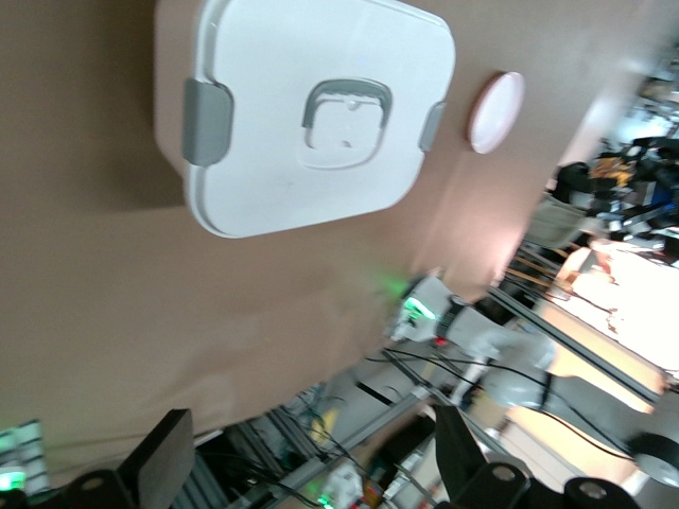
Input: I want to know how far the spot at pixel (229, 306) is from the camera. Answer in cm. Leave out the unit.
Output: 68.3
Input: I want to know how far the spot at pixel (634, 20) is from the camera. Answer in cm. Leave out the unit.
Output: 121.7
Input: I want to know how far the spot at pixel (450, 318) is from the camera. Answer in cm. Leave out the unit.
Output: 107.4
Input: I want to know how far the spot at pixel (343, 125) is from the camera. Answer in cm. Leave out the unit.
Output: 41.9
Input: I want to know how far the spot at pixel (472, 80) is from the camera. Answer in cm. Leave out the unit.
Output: 80.1
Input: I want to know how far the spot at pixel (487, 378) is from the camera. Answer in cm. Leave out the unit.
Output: 94.7
